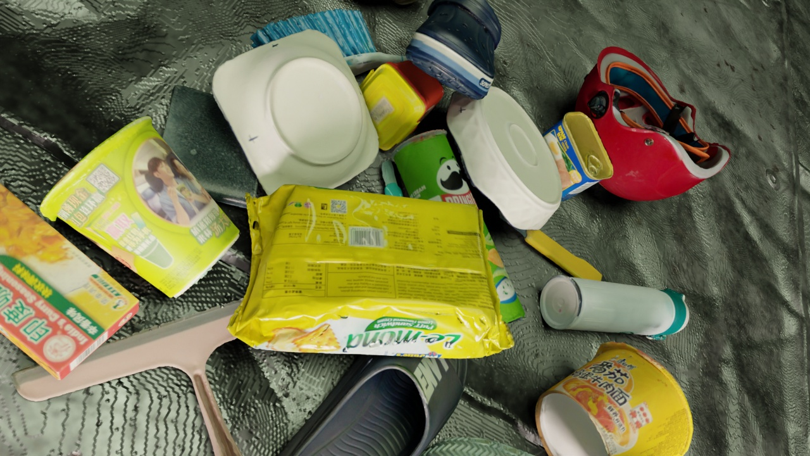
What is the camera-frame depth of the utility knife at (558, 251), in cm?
77.4
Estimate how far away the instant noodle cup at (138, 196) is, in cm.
48.4
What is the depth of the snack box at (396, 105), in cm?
68.5
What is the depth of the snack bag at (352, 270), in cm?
53.8
